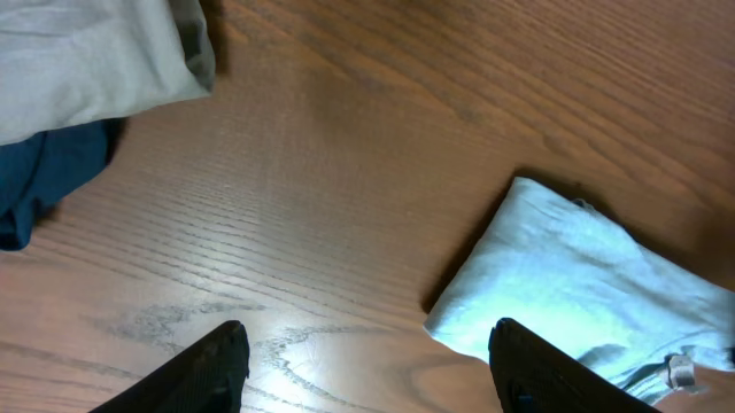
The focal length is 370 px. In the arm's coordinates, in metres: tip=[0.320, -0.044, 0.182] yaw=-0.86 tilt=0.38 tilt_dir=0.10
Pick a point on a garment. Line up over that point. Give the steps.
Garment: pixel (54, 161)
Spot straight below the gripper: (312, 214)
Gap right in the image ≈ -0.150 m
Gap up in the image ≈ 0.041 m
Image right, in the arm's axes = (cos(yaw), sin(yaw)) = (cos(-0.86), sin(-0.86)) = (0.652, -0.758)
Image up, in the arm's axes = (-sin(yaw), cos(yaw)) = (0.758, 0.652)
Move = gap right · image right + gap up · image up = -0.150 · (0.652, -0.758) + 0.041 · (0.758, 0.652) = (-0.067, 0.140) m
Target = tip + move = (0.320, -0.044) + (-0.067, 0.140) = (0.253, 0.096) m
Distance to move = √((-0.067)² + 0.140²) = 0.155 m
Lined up already (within 0.02 m)? 0.155 ≥ 0.02, so no
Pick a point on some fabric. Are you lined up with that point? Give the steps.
Fabric: pixel (557, 273)
Spot straight below the gripper: (312, 214)
Gap right in the image ≈ 0.174 m
Gap up in the image ≈ -0.039 m
Image right, in the arm's axes = (cos(yaw), sin(yaw)) = (cos(-0.86), sin(-0.86)) = (0.652, -0.758)
Image up, in the arm's axes = (-sin(yaw), cos(yaw)) = (0.758, 0.652)
Move = gap right · image right + gap up · image up = 0.174 · (0.652, -0.758) + (-0.039) · (0.758, 0.652) = (0.084, -0.157) m
Target = tip + move = (0.320, -0.044) + (0.084, -0.157) = (0.404, -0.201) m
Distance to move = √(0.084² + (-0.157)²) = 0.178 m
Lined up (within 0.02 m)? 0.178 ≥ 0.02, so no
